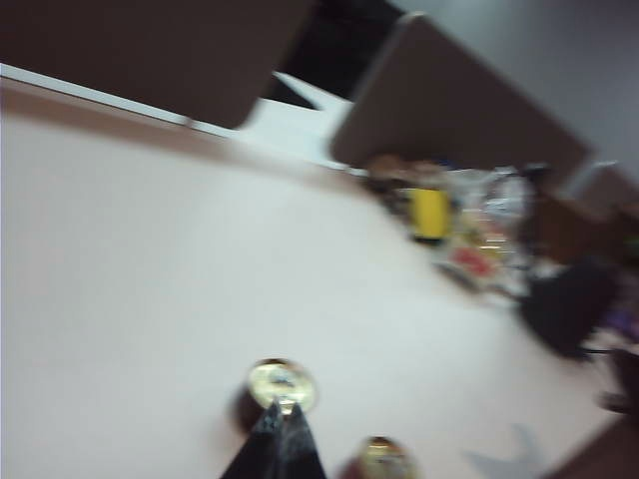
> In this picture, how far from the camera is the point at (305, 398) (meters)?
0.355 m
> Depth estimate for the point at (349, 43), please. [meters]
2.377 m
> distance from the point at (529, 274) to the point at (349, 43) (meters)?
1.838 m
